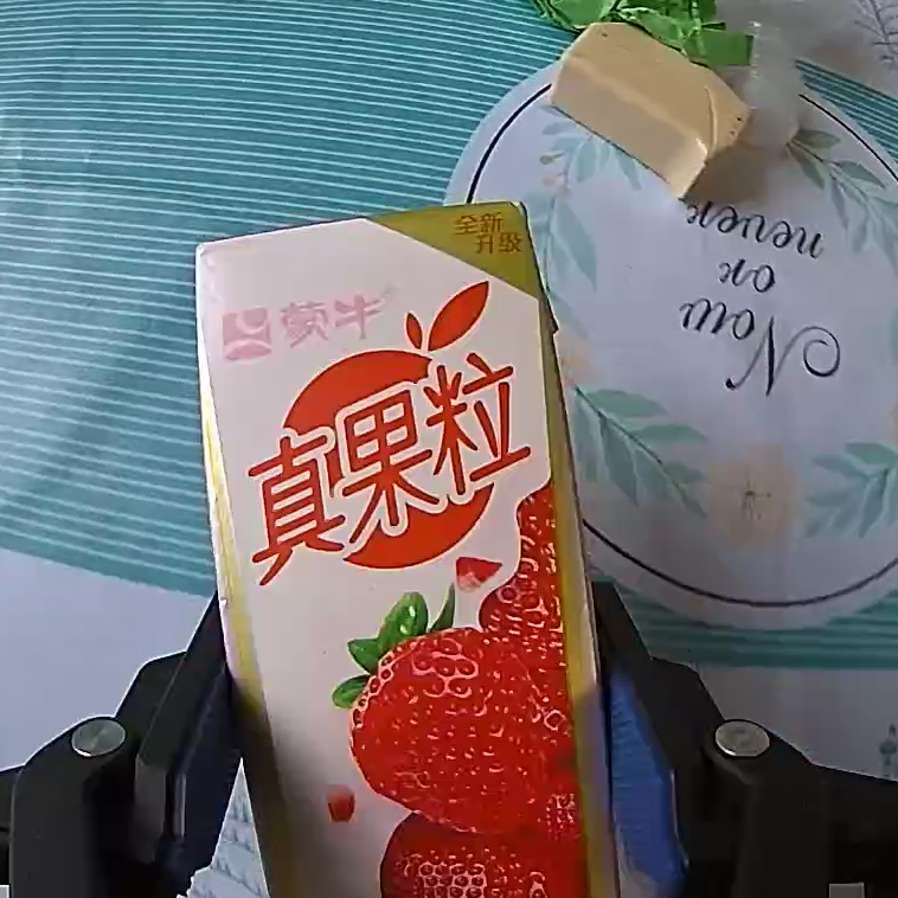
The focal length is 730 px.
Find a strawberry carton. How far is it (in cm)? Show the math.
Location: (382, 403)
Edge pixels: (230, 666), (591, 617)
Apparent span = √((591 - 230)² + (666 - 617)²) = 364 px
Actual span ≈ 4.8 cm
Depth = focal length · actual span / apparent span = 730 · 4.8 / 364 = 9.6 cm
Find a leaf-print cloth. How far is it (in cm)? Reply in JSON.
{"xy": [237, 12], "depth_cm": 22.2}
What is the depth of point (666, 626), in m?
0.180
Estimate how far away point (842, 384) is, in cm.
20.1
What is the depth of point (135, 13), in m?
0.221
